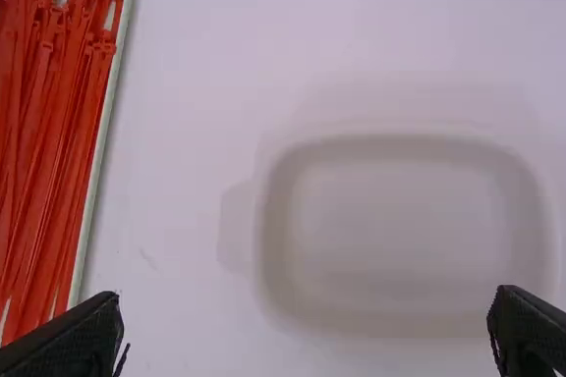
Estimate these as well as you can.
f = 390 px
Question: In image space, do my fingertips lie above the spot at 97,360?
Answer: Yes.

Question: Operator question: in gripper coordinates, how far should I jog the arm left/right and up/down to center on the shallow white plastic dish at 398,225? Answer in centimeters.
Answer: Go 6.7 cm right and 8.9 cm down.

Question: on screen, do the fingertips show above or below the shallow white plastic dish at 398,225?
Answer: The fingertips appear below the shallow white plastic dish at 398,225 in the picture.

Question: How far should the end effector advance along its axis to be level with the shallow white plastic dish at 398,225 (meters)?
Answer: Roughly 0.169 m ahead of the tips.

